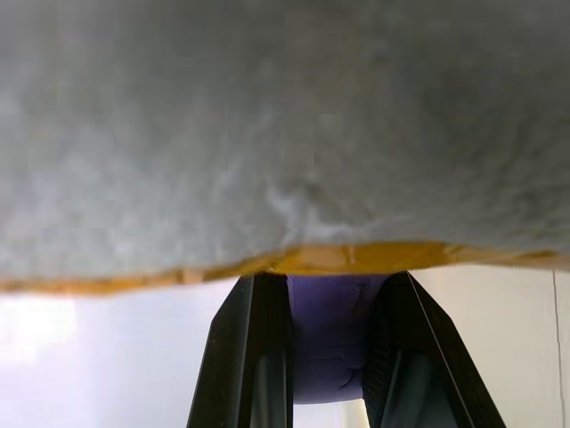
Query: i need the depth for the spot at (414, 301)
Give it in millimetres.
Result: 69 mm from the camera.
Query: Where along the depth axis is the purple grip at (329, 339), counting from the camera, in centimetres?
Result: The purple grip at (329, 339) sits about 7.4 cm away.
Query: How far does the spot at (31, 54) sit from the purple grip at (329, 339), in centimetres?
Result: Around 7.3 cm.
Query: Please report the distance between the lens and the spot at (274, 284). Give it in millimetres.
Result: The spot at (274, 284) sits about 70 mm away.
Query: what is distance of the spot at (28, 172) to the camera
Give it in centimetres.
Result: It's roughly 6.0 cm from the lens.
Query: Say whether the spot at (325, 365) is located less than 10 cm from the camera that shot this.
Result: Yes.
